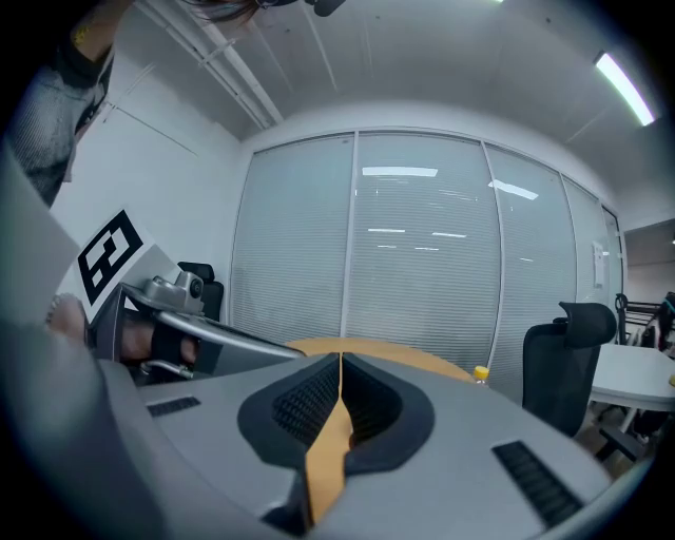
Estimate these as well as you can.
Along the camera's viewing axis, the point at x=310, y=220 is 115 cm out.
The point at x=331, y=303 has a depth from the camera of 109 cm.
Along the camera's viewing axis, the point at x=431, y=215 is 95 cm out.
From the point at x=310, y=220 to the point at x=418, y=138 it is 111 cm.
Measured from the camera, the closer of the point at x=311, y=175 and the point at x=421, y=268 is the point at x=421, y=268.
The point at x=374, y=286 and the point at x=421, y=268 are 33 cm apart.
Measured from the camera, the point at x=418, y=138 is 97 cm away.
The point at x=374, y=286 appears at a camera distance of 103 cm.
